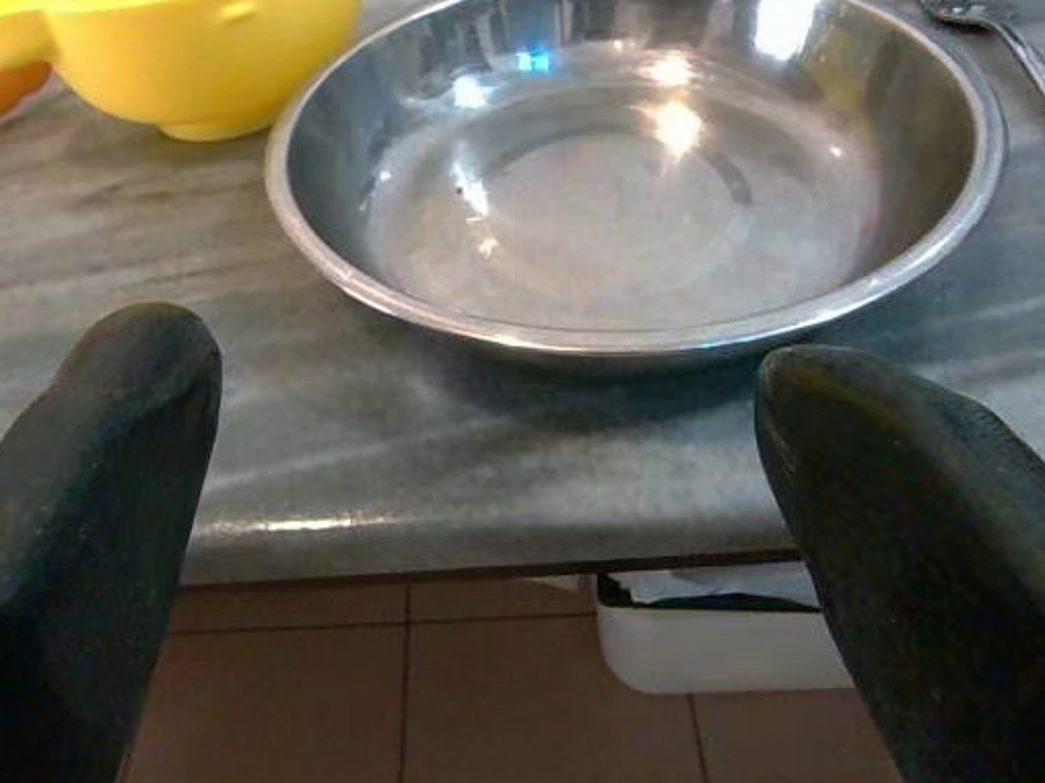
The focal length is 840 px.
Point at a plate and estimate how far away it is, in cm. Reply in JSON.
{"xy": [639, 155], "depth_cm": 23.1}
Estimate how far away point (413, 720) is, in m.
0.81
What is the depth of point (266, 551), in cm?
16.5
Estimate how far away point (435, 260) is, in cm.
20.5
